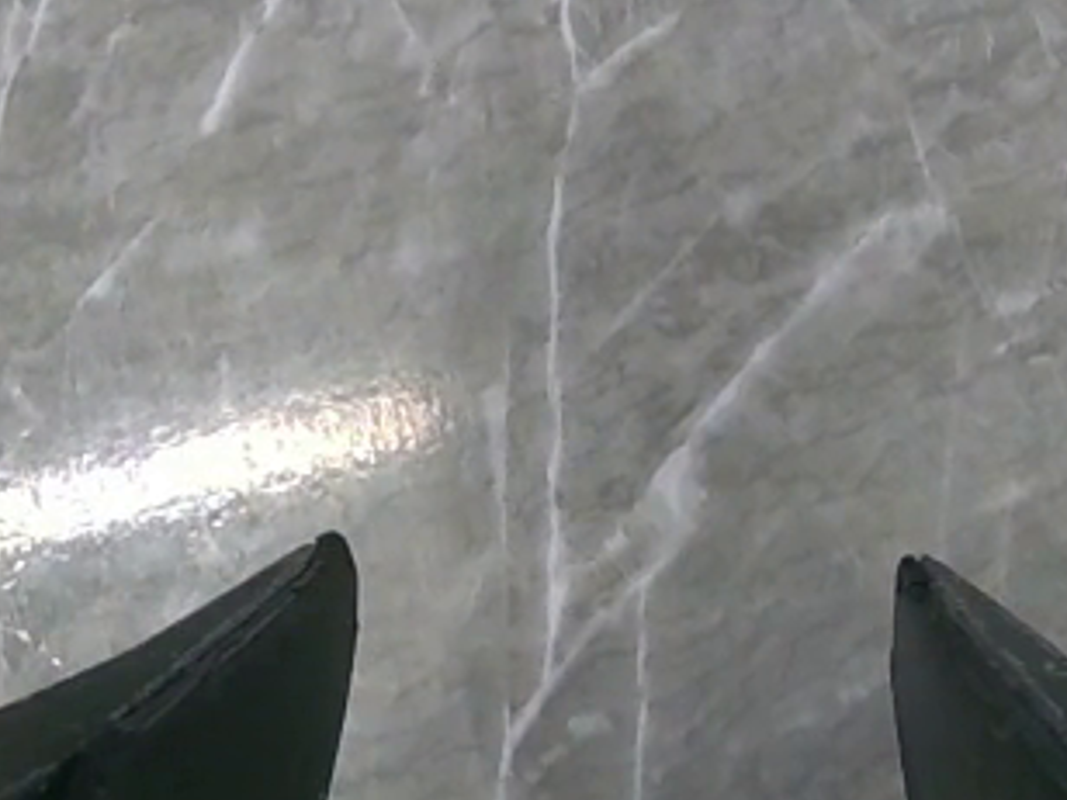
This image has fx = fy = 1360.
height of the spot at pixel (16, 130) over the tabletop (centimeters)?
0.0
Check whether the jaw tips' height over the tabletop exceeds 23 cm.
No
